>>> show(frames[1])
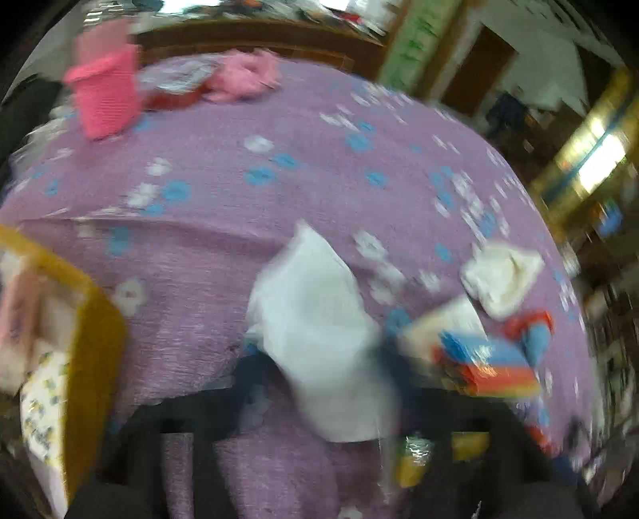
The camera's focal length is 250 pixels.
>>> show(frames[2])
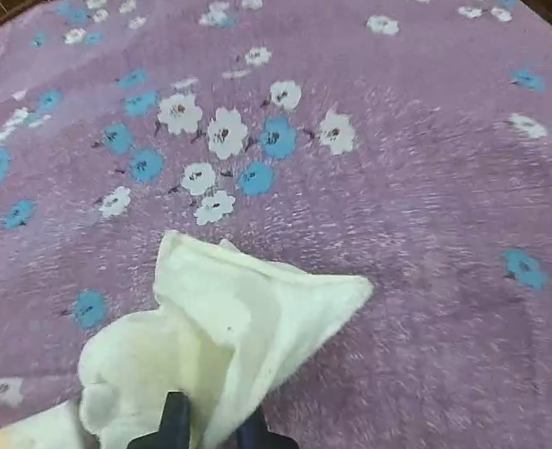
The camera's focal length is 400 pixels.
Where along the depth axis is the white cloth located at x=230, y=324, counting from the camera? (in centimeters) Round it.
Close to 12 centimeters.

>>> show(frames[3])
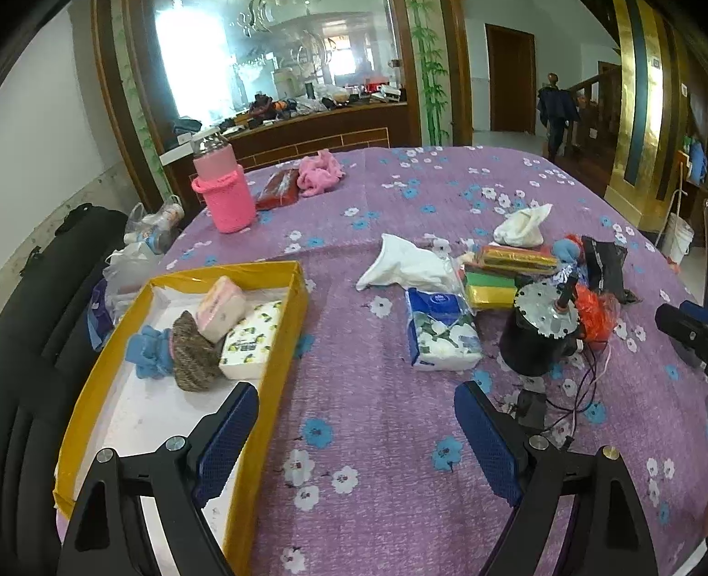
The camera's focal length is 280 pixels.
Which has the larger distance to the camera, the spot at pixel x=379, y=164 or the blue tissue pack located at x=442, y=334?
The spot at pixel x=379, y=164, by depth.

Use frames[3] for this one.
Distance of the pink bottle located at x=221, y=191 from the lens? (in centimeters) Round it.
42 centimeters or so.

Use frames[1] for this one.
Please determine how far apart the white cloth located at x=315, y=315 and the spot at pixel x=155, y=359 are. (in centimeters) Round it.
About 9 centimeters.

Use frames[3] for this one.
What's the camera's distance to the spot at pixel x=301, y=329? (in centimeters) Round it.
The depth is 28 centimeters.

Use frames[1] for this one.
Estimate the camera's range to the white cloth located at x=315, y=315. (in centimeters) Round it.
Roughly 11 centimeters.

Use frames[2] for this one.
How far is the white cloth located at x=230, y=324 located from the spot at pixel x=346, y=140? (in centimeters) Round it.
It's about 12 centimeters.

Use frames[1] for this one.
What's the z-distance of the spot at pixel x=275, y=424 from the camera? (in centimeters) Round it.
About 10 centimeters.

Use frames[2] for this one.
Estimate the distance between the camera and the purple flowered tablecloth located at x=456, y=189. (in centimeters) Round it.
I'd say 17 centimeters.

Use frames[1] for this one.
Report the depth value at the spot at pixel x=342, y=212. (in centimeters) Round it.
18 centimeters or so.

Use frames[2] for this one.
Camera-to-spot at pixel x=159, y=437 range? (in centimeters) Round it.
Depth: 8 centimeters.

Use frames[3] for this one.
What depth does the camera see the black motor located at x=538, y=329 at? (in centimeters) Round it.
Estimated at 18 centimeters.

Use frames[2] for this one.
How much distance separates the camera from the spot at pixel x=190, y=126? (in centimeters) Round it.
Its depth is about 21 centimeters.

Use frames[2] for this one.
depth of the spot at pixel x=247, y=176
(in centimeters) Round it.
19 centimeters, roughly.

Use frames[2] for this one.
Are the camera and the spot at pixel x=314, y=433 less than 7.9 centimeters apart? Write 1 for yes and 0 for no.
0

